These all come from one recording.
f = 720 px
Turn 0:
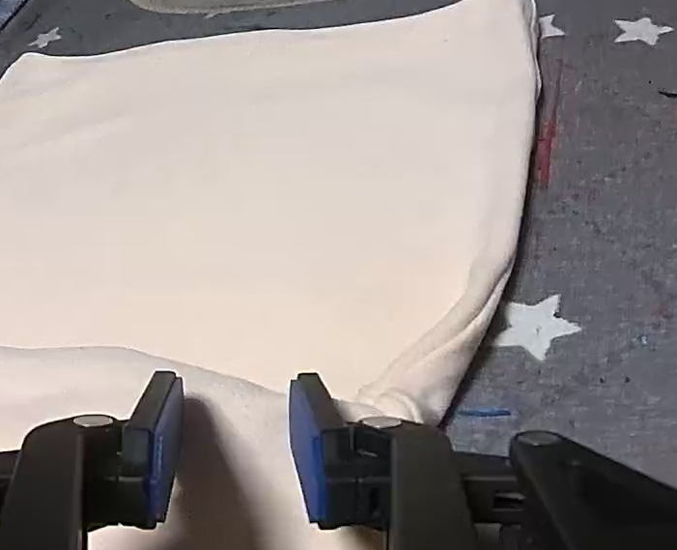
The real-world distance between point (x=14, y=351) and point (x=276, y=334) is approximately eight centimetres.
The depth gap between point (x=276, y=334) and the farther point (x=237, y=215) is four centimetres.
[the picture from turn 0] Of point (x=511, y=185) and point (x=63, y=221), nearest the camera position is point (x=511, y=185).
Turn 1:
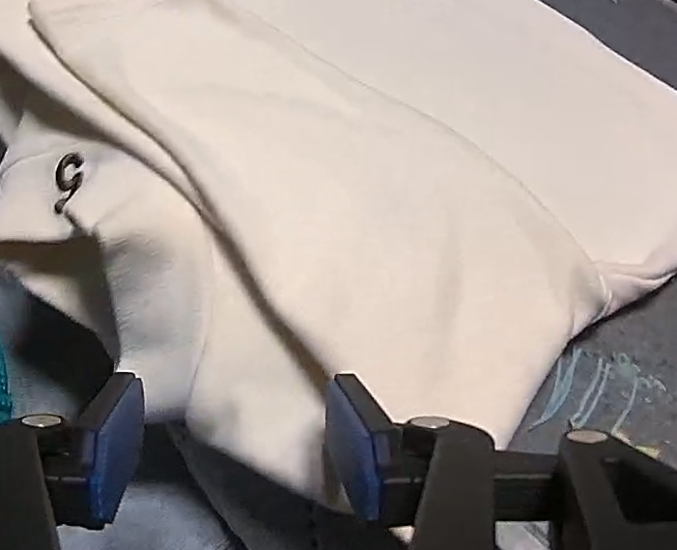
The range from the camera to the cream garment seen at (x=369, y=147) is twenty-four centimetres.
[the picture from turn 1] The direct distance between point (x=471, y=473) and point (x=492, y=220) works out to fifteen centimetres.
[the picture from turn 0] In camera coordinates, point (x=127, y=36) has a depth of forty centimetres.
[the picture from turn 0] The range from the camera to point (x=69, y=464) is eight centimetres.
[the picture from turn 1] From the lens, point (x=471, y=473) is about nine centimetres away.
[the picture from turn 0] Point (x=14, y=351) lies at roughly twenty centimetres from the camera.
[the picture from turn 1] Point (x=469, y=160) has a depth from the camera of twenty-five centimetres.
